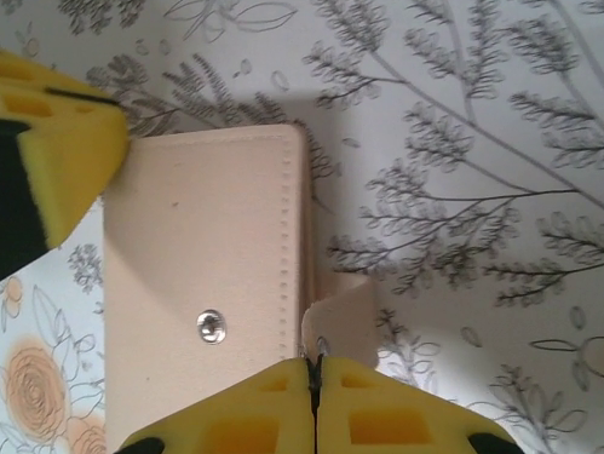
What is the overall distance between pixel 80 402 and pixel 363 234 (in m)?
0.13

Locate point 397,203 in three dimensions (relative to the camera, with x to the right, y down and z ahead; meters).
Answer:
(0.025, -0.006, 0.123)

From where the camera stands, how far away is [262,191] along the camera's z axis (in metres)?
0.12

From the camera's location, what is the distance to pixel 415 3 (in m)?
0.12

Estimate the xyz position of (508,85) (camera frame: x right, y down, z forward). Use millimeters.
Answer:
(49, -33, 109)

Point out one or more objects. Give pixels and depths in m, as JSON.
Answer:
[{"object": "tan card holder", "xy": [210, 240], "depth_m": 0.126}, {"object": "floral tabletop", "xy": [499, 276], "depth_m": 0.113}]

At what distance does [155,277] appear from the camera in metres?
0.14

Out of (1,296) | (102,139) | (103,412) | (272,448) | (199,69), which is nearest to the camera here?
(272,448)

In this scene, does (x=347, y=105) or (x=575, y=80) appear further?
(x=347, y=105)

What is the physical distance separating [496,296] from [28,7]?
0.674ft

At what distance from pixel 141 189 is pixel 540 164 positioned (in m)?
0.11

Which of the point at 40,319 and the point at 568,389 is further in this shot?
the point at 40,319

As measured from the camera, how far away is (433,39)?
11.6cm

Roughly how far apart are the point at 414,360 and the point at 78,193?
9.7cm

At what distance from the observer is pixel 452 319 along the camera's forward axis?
118 mm

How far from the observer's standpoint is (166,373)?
0.434 ft

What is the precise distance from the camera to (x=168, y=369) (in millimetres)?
132

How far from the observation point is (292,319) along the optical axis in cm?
11.5
